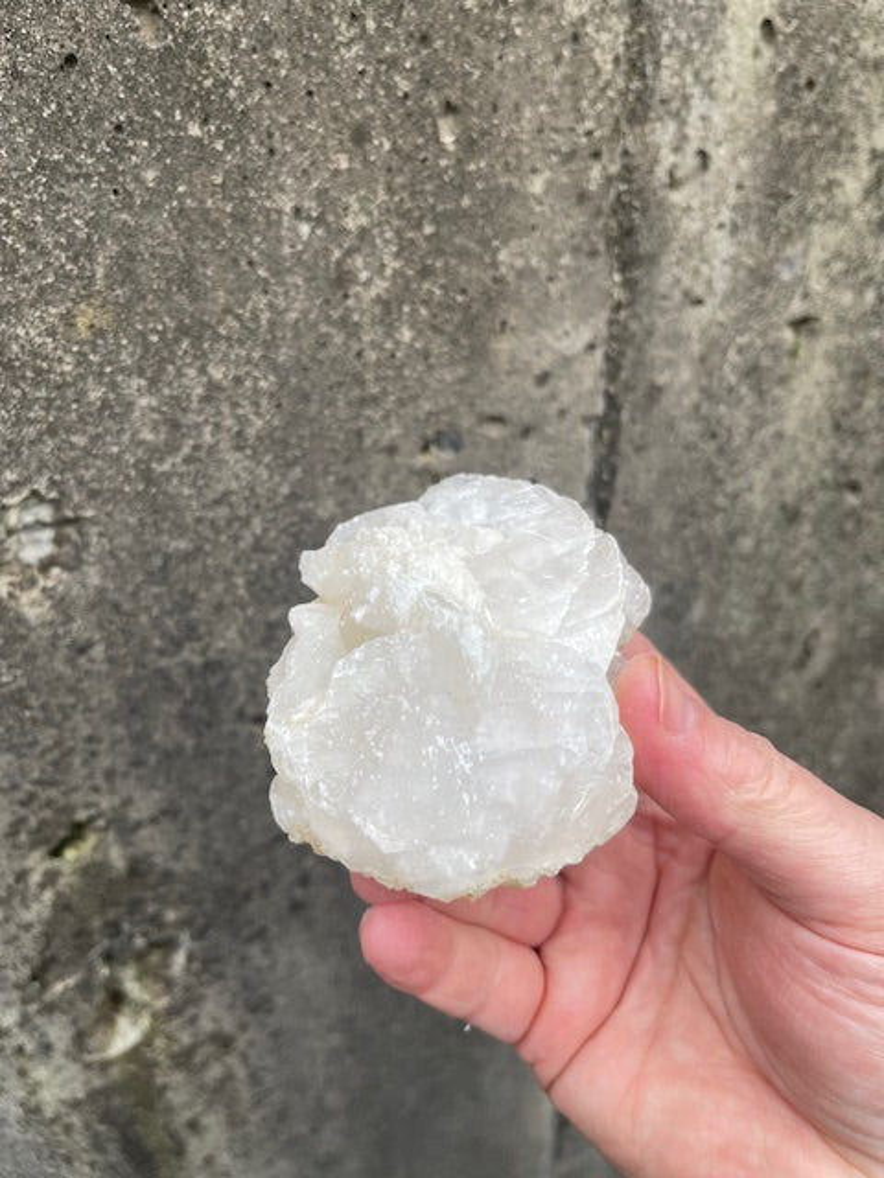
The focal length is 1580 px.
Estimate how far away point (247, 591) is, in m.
0.364
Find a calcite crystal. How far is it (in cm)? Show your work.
Position in the image: (457, 689)
Edges: (398, 884), (520, 483)
Span in pixels = √((520 − 398)² + (884 − 483)²) = 419 px
Actual span ≈ 8.0 cm
Distance from the camera = focal length × actual span / span in pixels = 1580 × 8.0 / 419 = 30.2 cm
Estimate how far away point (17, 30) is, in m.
0.309
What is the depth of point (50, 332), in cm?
32.5
